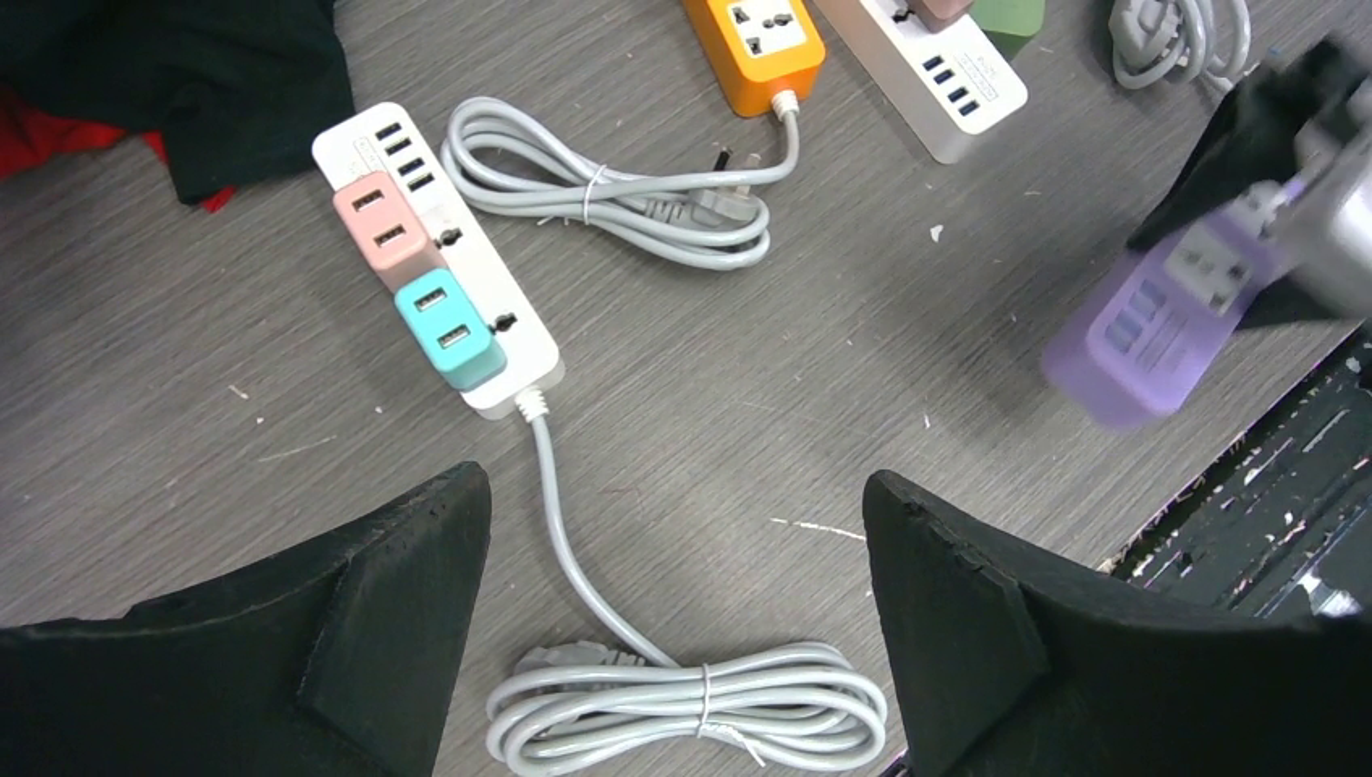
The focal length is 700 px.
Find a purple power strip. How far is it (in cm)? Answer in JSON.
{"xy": [1136, 347], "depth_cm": 28.8}
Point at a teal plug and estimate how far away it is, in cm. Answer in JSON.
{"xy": [450, 331], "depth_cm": 27.4}
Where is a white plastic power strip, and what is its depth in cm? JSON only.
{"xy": [374, 144], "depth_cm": 33.2}
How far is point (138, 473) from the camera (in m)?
0.325
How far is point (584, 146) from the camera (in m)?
0.375
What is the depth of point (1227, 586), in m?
0.363
